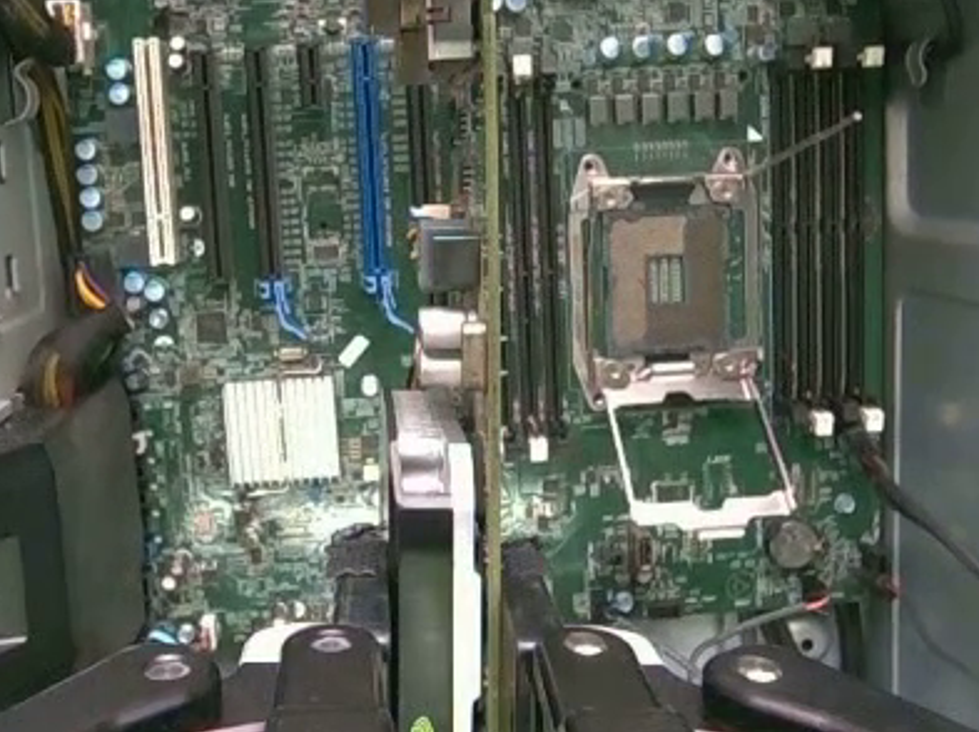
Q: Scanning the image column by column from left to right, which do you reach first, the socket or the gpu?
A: the gpu
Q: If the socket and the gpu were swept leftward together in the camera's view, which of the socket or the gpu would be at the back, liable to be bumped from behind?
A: the socket
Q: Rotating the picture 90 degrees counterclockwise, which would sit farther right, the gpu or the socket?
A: the gpu
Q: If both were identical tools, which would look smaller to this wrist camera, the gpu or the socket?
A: the socket
